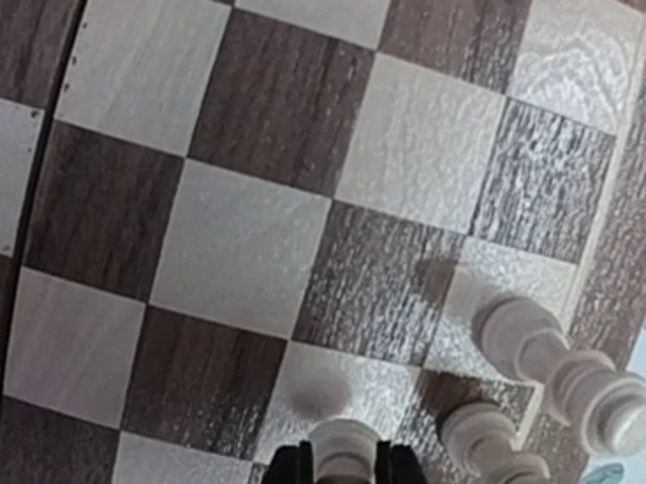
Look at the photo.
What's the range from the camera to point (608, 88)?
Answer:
about 12.1 centimetres
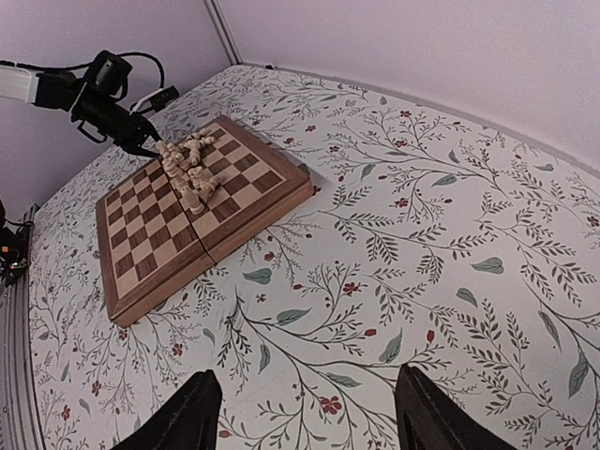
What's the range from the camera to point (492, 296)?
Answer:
about 23.5 centimetres
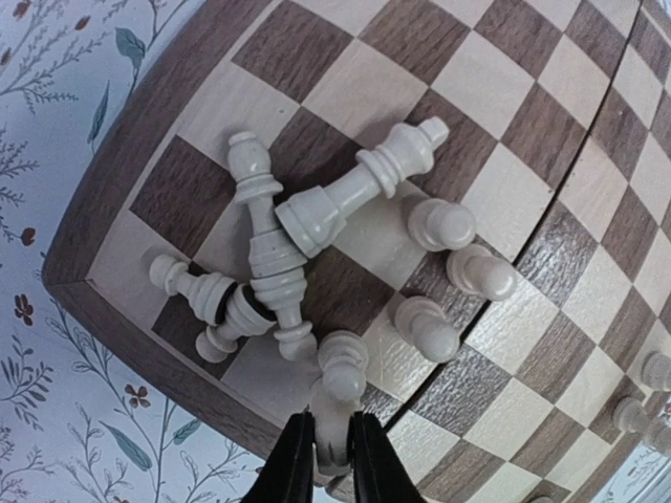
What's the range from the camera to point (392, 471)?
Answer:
about 6.2 centimetres
